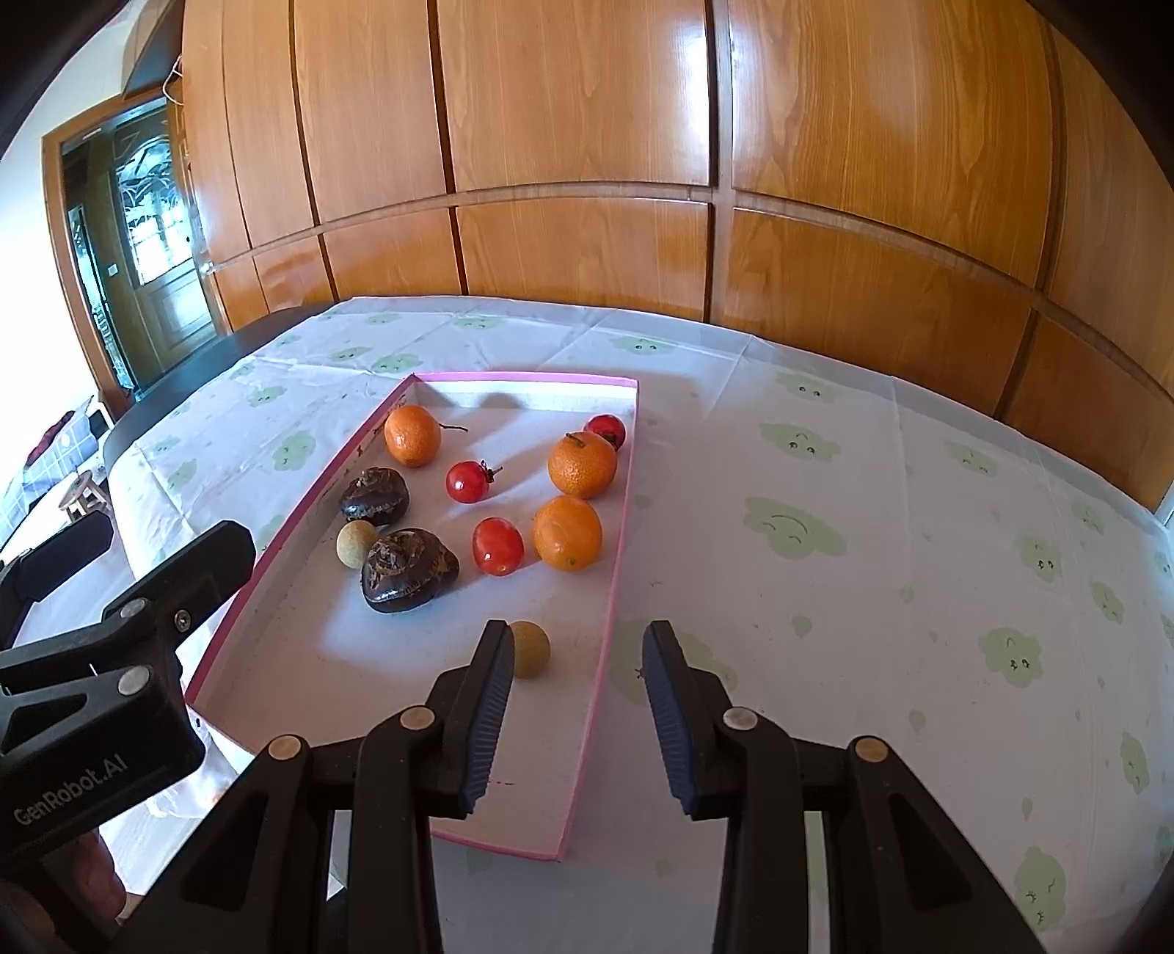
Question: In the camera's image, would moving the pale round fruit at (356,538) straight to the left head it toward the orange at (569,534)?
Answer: no

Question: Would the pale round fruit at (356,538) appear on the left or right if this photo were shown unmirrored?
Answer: left

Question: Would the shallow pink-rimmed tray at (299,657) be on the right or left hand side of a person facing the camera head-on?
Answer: right

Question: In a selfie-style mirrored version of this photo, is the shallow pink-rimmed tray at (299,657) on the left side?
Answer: no

